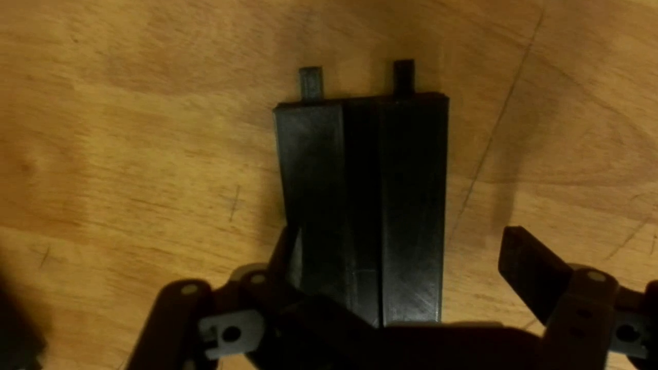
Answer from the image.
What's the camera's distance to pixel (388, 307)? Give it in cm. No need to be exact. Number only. 16
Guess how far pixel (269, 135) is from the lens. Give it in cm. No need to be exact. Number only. 16
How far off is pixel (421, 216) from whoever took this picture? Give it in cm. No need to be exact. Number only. 15
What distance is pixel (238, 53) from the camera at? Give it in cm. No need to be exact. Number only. 15
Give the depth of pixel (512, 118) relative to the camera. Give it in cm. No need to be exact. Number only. 15
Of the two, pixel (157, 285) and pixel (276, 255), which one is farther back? pixel (157, 285)
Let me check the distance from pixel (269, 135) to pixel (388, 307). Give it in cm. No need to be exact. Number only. 9
